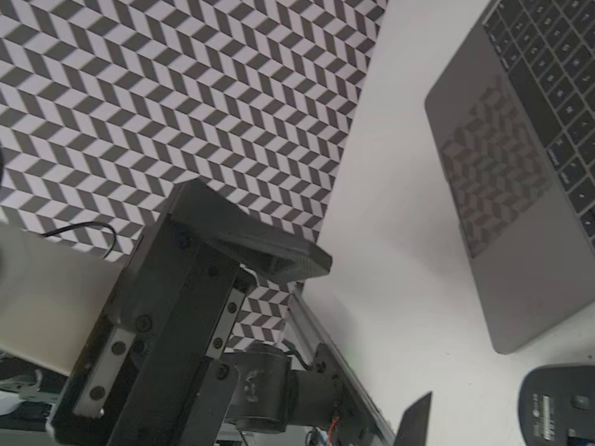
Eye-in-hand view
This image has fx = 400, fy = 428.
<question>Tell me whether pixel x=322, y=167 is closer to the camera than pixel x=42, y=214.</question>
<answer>no</answer>
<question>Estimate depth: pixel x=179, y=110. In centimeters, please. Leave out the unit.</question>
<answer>62.6</answer>
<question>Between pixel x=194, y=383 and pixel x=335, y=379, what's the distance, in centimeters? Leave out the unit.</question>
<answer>27.6</answer>
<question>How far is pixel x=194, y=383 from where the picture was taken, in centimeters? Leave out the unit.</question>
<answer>20.5</answer>
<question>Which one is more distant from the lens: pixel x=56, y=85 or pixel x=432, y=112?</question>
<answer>pixel x=56, y=85</answer>
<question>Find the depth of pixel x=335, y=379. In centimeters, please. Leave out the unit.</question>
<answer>44.7</answer>
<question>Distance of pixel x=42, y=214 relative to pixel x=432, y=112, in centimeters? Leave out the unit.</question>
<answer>52.9</answer>
